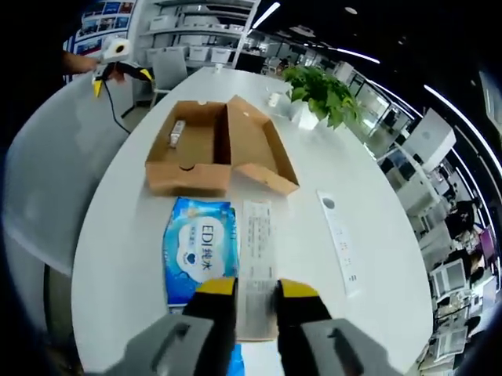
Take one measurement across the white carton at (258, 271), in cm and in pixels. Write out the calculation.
True size ≈ 2.5 cm
Opposite edges: (238, 271), (274, 271)
Size in pixels = 274 - 238 = 36 px
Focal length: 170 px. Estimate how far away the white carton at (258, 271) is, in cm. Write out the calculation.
Depth = focal length × true size / size in pixels = 170 × 2.5 / 36 = 11.8 cm
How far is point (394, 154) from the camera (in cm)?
285.9
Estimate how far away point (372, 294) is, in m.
0.294
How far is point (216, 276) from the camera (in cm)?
21.6
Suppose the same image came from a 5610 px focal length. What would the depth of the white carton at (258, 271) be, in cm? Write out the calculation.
Depth = focal length × true size / size in pixels = 5610 × 2.5 / 36 = 389.6 cm
